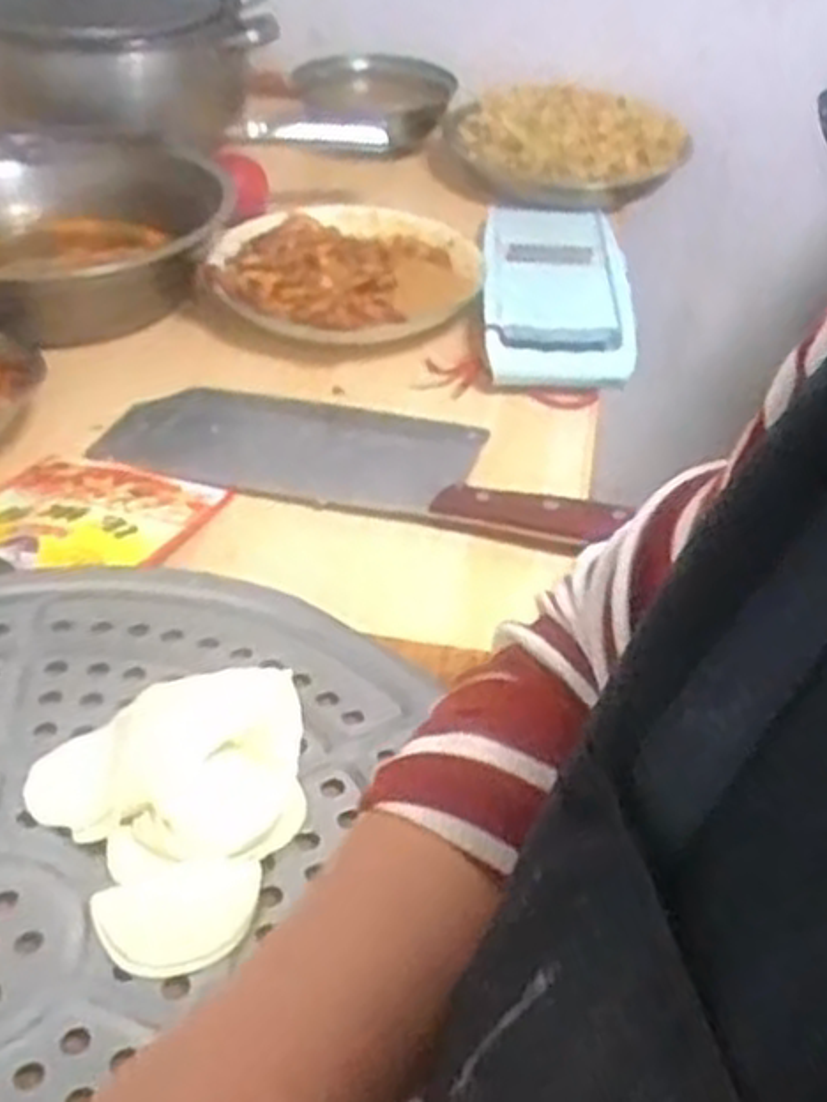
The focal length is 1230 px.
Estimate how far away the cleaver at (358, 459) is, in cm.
73.9
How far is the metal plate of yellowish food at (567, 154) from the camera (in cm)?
106.4
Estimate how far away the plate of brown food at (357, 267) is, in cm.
88.9
